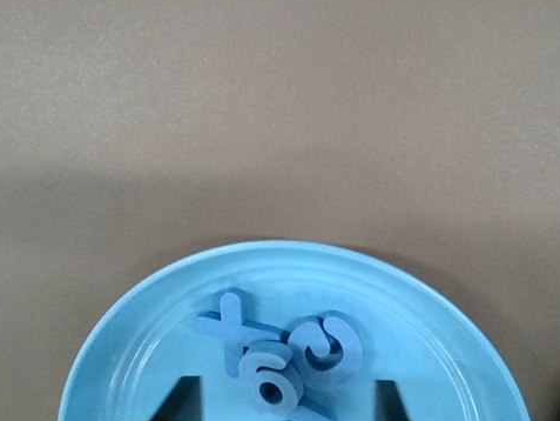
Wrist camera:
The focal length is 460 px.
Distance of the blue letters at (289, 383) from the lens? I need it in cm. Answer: Maybe 18.0 cm.
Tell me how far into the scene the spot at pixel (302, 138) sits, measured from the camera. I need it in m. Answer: Estimated at 0.189 m.
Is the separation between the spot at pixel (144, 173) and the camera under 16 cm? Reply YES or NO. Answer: NO.
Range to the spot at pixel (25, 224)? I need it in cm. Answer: 21.5 cm, roughly.
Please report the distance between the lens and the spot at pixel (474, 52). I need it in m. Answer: It's 0.174 m away.
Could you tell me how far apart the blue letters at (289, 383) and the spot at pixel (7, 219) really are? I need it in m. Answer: Roughly 0.148 m in a straight line.
